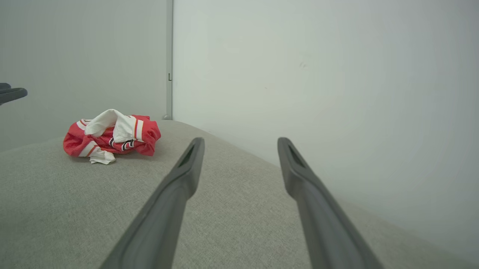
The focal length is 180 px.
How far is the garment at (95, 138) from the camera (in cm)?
36.2
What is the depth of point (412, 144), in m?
0.419
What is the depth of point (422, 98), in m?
0.395
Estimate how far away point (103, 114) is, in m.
0.353
